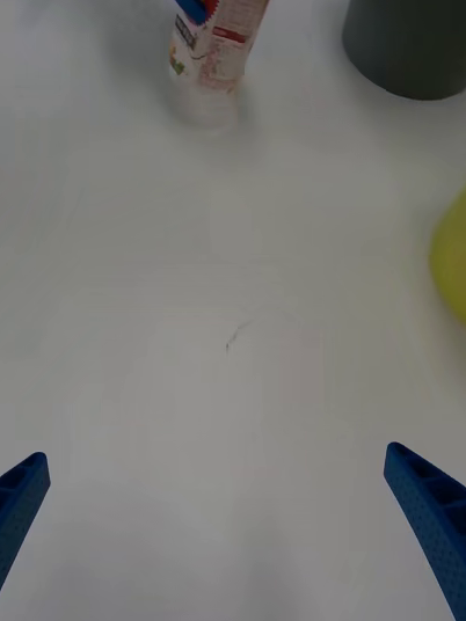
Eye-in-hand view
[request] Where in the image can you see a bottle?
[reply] column 220, row 28
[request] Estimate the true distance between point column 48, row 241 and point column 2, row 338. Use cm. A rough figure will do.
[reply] 8
